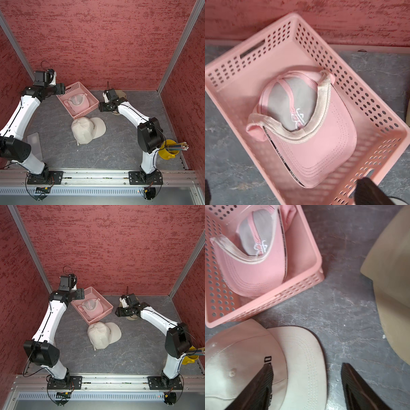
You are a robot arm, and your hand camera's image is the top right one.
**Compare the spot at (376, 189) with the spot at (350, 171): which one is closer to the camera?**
spot at (376, 189)

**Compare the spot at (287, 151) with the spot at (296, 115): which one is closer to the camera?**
spot at (287, 151)

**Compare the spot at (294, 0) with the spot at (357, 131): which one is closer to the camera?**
spot at (294, 0)

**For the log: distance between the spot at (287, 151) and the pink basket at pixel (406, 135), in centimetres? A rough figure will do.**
22

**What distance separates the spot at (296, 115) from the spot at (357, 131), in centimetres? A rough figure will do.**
14

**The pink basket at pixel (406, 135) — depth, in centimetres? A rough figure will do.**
38

